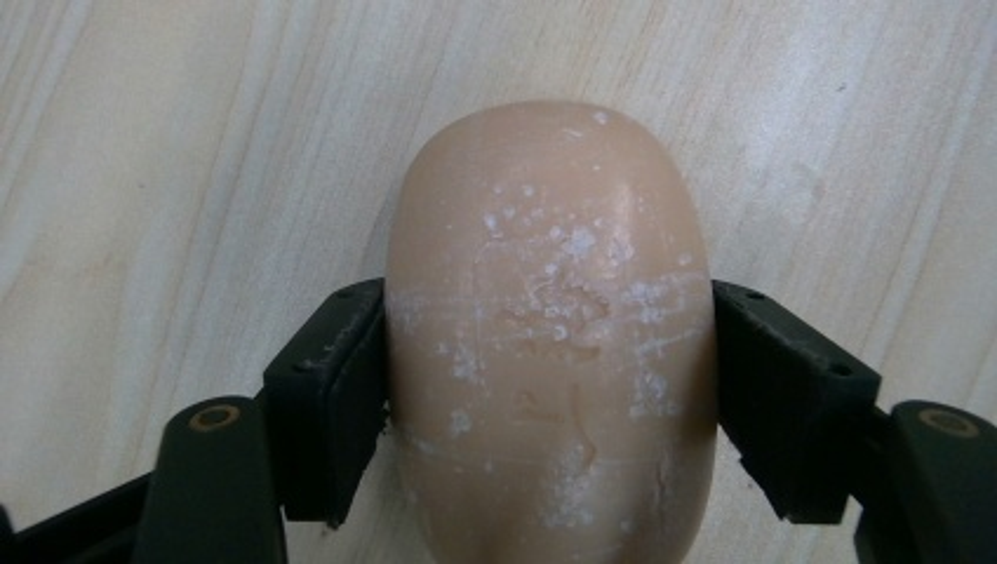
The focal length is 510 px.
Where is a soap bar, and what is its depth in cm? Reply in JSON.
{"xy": [551, 346], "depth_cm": 7.0}
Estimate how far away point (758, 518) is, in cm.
10.7
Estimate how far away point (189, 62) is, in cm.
10.7
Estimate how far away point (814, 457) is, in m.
0.067
